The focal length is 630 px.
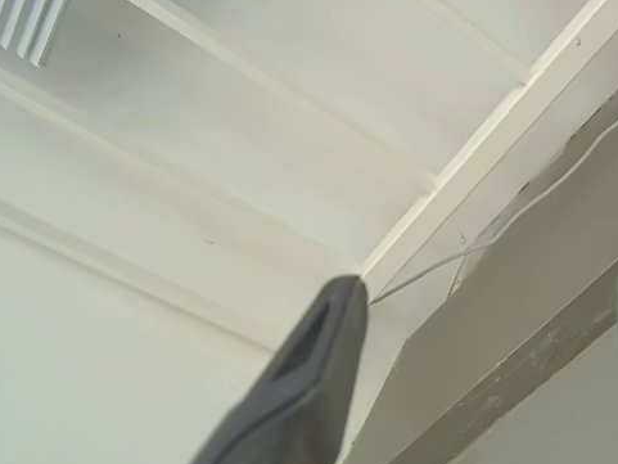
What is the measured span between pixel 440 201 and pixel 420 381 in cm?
33.7

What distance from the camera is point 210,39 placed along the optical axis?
0.788 meters

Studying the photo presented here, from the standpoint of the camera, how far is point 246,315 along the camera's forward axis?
1.060m

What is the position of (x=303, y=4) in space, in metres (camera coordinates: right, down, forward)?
(-0.004, -0.341, 0.980)

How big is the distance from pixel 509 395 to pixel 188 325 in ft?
1.707

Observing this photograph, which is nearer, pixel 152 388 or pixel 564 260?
pixel 564 260

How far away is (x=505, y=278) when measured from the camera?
943 mm

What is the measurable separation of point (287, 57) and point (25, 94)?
14.06 inches

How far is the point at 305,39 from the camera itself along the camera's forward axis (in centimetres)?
100.9

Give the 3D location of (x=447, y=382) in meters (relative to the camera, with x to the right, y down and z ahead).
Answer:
(0.208, 0.229, 0.938)

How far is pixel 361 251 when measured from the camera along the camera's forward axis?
3.800ft

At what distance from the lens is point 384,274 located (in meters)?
0.941

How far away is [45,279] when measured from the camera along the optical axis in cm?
103.2

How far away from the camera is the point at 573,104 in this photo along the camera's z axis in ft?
3.155

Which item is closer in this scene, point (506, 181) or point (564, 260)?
point (564, 260)

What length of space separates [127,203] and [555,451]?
73.0 centimetres

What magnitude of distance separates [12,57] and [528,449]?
2.909 feet

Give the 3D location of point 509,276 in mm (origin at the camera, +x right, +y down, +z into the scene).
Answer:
(305, 69, 934)

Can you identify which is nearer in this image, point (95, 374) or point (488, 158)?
point (488, 158)

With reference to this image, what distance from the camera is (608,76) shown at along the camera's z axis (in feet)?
3.024

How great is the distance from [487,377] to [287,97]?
45.8 centimetres
